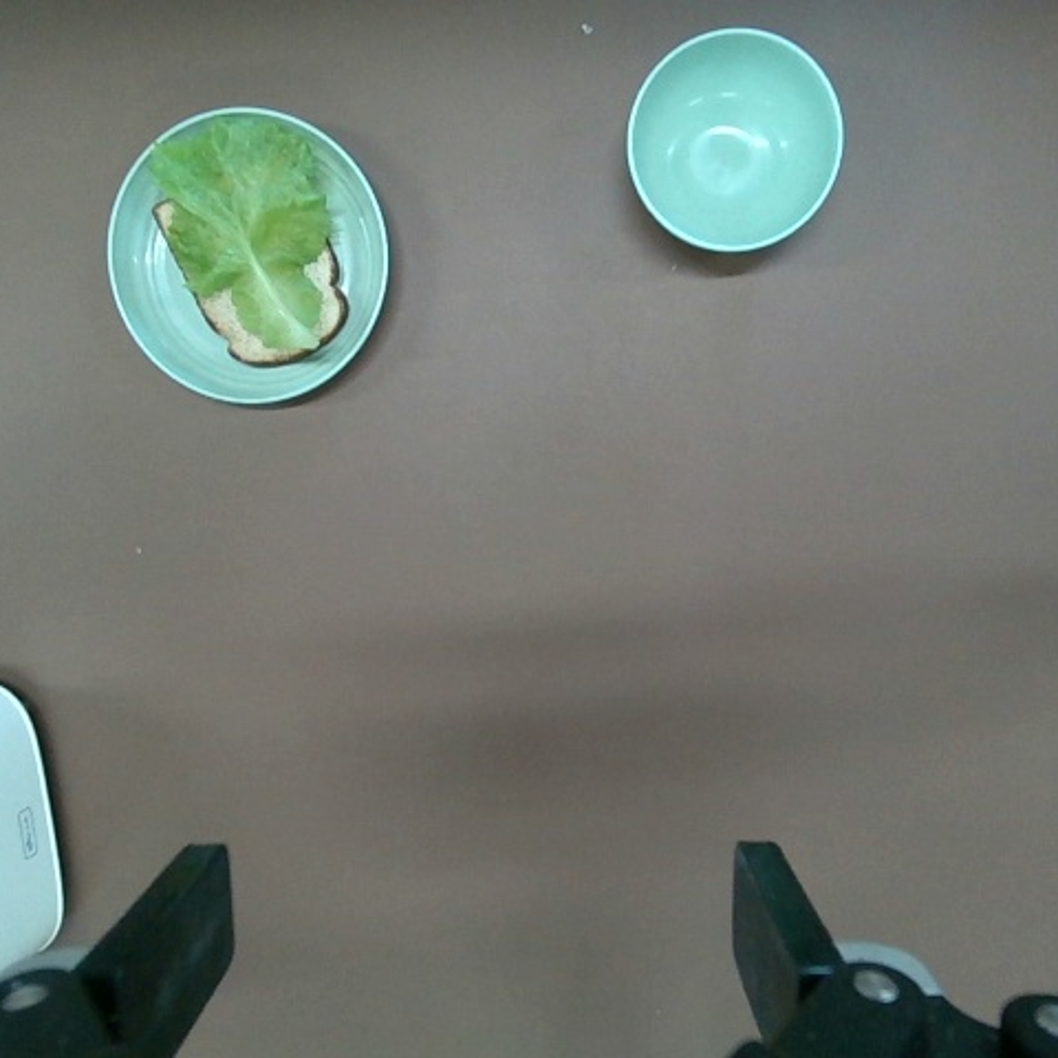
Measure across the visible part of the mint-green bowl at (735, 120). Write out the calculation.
True span ≈ 13.4 cm
Edge pixels: (629, 139), (843, 139)
Span in the image = 843 - 629 = 214 px
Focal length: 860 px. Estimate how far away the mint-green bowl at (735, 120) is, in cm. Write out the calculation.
Depth = focal length * true span / span in the image = 860 * 13.4 / 214 = 53.9 cm
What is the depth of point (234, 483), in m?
0.636
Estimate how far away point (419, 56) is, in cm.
58.7
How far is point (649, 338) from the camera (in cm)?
60.4
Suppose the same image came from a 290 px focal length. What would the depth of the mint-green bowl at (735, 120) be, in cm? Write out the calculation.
Depth = focal length * true span / span in the image = 290 * 13.4 / 214 = 18.2 cm
